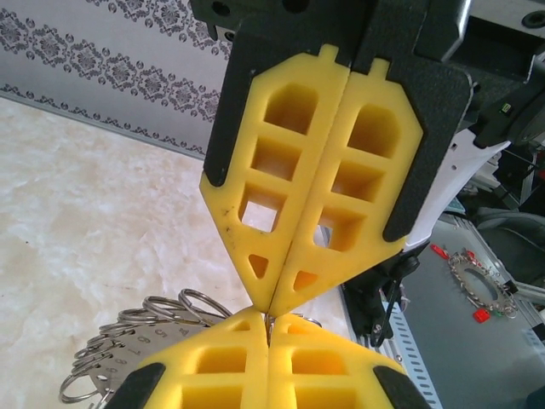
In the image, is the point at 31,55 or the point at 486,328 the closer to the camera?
the point at 31,55

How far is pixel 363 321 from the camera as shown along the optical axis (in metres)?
0.517

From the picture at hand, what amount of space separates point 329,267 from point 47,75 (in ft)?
2.395

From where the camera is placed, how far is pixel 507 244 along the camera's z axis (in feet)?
3.763

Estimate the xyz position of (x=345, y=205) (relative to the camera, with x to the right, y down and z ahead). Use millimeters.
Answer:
(18, 0, 78)

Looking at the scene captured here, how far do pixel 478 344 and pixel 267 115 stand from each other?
71.2 centimetres

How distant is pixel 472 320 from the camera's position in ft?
2.144

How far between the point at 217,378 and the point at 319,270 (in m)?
0.034

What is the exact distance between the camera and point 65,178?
1.583 ft

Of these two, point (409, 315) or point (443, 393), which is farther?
point (409, 315)

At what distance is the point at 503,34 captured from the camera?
0.290 ft

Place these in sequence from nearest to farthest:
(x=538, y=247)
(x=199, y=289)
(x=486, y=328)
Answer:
1. (x=199, y=289)
2. (x=486, y=328)
3. (x=538, y=247)

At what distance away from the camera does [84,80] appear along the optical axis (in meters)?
0.627

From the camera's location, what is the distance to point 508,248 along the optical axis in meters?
1.151

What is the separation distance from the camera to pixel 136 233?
1.535 ft

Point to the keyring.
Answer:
[128,353]

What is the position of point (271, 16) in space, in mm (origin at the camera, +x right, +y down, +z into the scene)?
(1, -41, 72)

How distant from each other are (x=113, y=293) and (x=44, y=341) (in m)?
0.081
